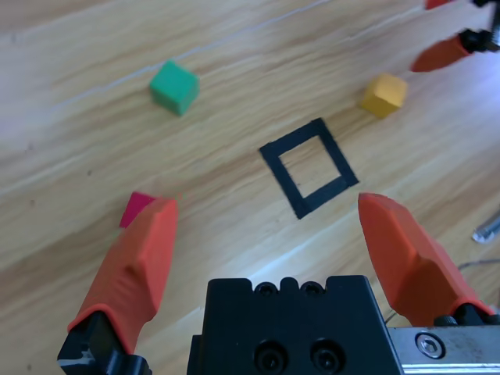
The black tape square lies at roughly 38.8 cm from the camera.
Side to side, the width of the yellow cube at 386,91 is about 5.1 cm.
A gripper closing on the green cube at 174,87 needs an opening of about 5.1 cm.
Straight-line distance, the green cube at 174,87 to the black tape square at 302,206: 20.8 cm.
